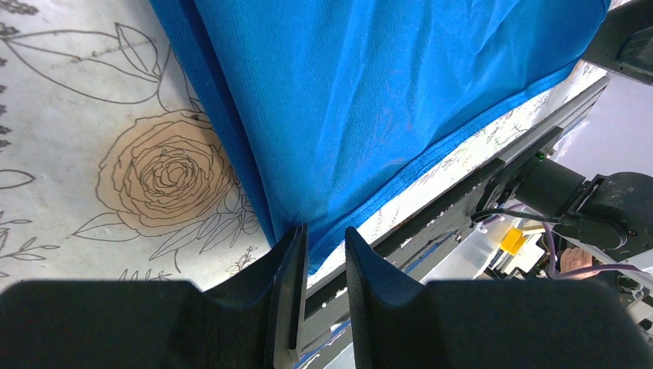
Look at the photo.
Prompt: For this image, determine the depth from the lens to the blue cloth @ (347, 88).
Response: 12.0 centimetres

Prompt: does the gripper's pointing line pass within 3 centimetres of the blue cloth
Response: no

